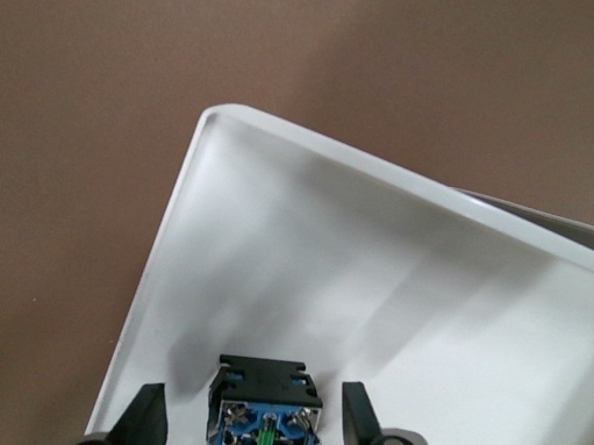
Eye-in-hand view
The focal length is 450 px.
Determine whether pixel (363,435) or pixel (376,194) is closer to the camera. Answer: pixel (363,435)
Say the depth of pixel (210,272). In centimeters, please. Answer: around 15.2 cm
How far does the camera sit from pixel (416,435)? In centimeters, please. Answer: around 13.1 cm
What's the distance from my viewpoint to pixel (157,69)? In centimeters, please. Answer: around 26.6 cm
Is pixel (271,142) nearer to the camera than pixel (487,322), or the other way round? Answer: pixel (271,142)
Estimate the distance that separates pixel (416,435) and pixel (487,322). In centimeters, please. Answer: around 6.6 cm
